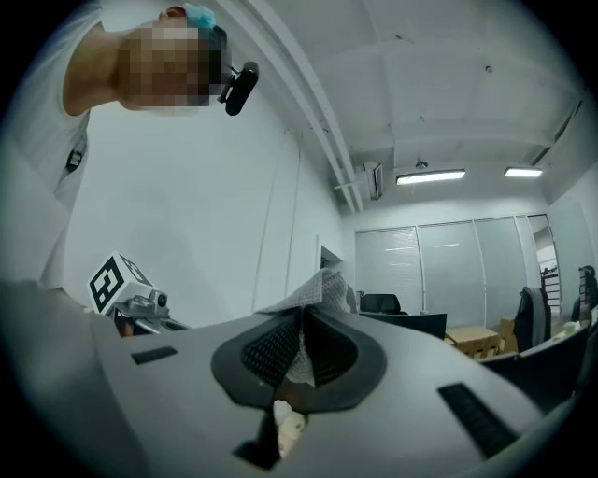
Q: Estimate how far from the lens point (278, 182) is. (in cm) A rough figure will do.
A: 113 cm
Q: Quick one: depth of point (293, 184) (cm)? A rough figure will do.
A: 134 cm
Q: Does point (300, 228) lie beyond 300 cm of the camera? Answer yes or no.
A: no
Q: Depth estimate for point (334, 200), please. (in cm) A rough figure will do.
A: 268 cm
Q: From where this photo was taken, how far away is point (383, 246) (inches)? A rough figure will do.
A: 96 in
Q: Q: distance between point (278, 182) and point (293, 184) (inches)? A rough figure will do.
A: 10 in
